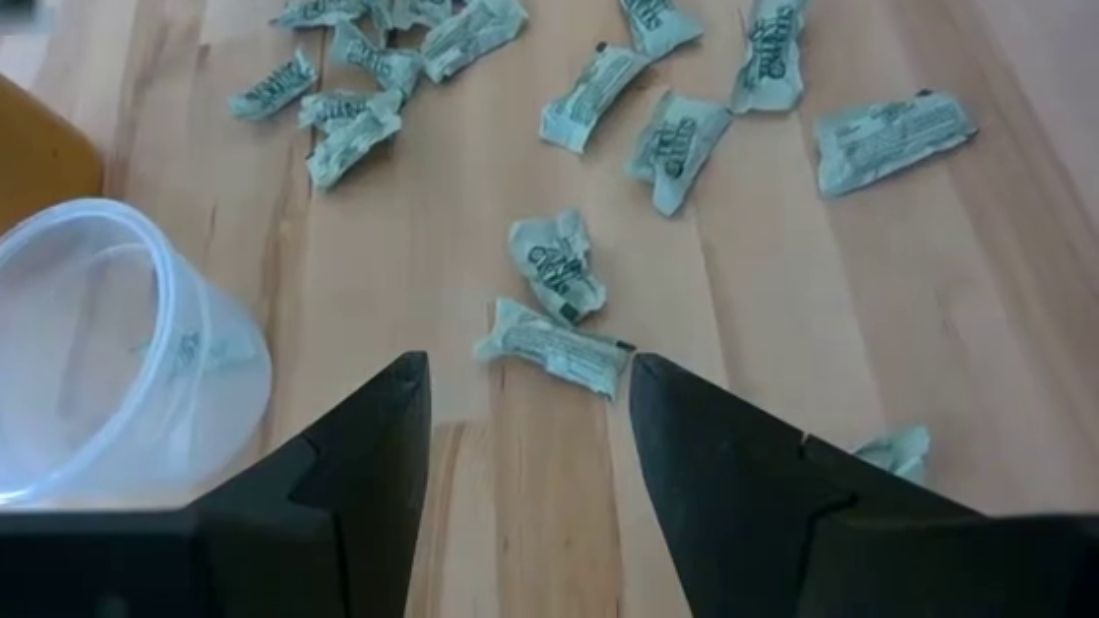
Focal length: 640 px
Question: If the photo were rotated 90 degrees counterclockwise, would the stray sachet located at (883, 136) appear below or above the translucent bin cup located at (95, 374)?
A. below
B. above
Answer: B

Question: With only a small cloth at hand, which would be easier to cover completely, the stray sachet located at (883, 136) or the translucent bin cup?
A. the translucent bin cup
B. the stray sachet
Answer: B

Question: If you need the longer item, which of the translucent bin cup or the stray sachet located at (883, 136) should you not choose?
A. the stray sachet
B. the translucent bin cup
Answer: A

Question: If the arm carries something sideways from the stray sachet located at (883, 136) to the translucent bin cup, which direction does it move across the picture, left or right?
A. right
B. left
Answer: B

